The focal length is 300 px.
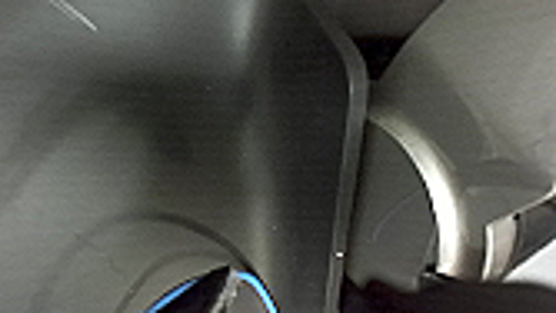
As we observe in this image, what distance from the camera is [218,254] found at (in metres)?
0.167

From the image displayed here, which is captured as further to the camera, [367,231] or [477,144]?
[367,231]

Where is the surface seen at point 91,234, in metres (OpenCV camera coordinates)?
(-0.083, 0.035, 0.130)

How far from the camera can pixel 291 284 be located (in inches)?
7.25

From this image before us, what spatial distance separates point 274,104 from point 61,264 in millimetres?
120

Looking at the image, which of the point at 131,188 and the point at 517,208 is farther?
the point at 131,188

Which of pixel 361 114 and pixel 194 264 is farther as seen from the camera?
pixel 194 264

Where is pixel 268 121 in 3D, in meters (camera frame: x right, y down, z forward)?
(-0.005, -0.018, 0.151)

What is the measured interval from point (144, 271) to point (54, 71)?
0.099m

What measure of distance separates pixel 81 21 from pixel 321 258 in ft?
0.501

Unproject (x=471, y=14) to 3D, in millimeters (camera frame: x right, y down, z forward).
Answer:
(64, -47, 101)

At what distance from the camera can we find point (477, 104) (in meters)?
0.106

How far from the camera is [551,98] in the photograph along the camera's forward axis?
0.089 meters

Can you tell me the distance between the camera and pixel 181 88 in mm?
132

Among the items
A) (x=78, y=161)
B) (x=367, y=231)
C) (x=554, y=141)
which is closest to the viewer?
(x=554, y=141)

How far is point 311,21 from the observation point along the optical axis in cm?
12.7

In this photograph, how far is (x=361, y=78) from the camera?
0.125m

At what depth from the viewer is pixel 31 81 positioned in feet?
0.345

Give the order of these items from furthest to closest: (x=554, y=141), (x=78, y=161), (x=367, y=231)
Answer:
(x=367, y=231)
(x=78, y=161)
(x=554, y=141)

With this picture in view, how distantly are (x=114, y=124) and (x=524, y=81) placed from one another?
14.7cm

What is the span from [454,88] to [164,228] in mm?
140

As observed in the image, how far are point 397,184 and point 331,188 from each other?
3.0cm

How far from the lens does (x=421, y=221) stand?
124 mm
